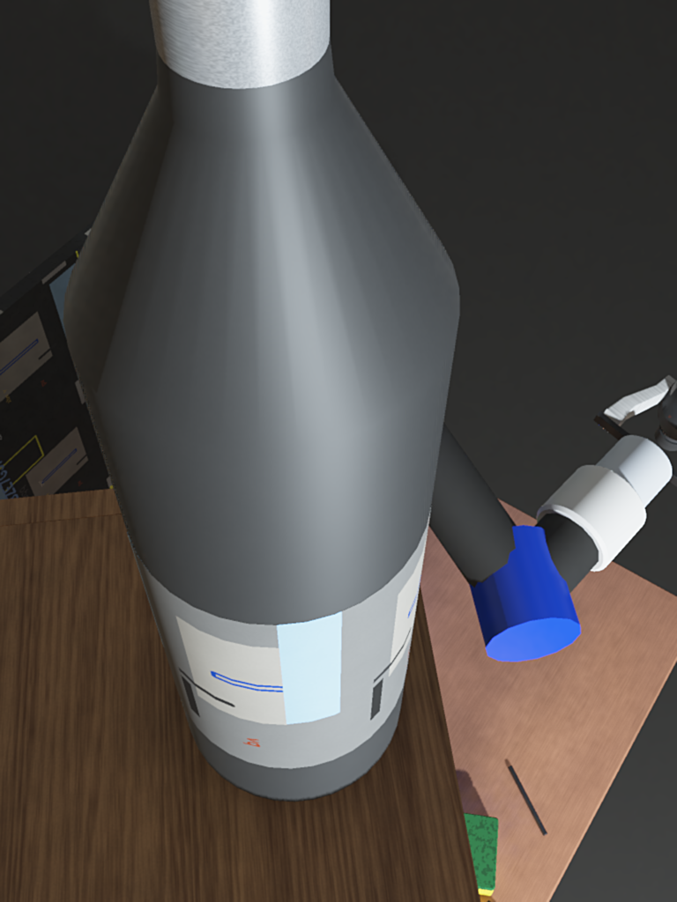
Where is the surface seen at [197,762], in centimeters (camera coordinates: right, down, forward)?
(-5.6, 12.3, 39.8)

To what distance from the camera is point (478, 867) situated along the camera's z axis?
934 millimetres

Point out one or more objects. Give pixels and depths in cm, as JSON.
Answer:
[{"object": "bottle", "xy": [268, 391], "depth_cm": 19.5}]

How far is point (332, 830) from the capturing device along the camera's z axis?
384mm

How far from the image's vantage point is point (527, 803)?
99.3 cm

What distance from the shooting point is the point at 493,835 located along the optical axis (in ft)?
3.118

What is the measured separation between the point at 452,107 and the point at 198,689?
2936mm

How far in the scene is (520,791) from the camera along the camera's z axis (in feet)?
3.281

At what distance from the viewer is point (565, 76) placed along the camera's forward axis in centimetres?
311.2

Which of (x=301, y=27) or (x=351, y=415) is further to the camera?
(x=351, y=415)

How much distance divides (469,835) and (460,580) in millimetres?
286

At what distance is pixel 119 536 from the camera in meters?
0.458

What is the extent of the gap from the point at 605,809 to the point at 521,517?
89.9cm

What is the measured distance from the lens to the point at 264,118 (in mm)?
171

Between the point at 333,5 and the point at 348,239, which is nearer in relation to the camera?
the point at 348,239

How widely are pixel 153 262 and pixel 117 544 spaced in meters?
0.285

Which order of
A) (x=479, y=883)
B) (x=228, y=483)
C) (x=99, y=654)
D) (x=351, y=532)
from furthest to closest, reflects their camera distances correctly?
(x=479, y=883), (x=99, y=654), (x=351, y=532), (x=228, y=483)

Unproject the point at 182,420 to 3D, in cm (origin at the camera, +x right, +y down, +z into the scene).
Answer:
(-3.1, -0.6, 19.9)
